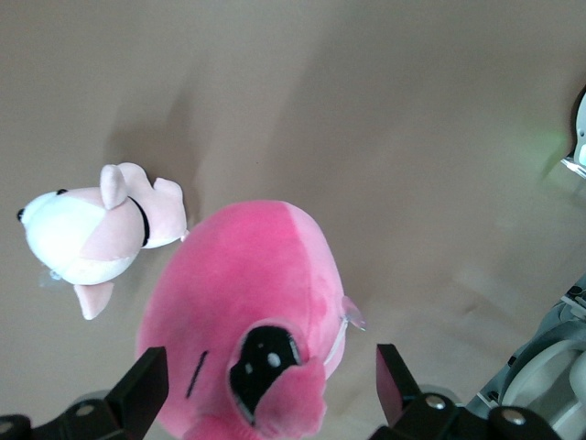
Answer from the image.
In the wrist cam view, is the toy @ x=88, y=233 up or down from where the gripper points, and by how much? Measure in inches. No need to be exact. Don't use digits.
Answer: up: one inch
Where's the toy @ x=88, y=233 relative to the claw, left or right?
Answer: left
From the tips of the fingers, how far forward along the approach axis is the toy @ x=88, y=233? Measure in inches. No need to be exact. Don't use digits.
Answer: seven inches
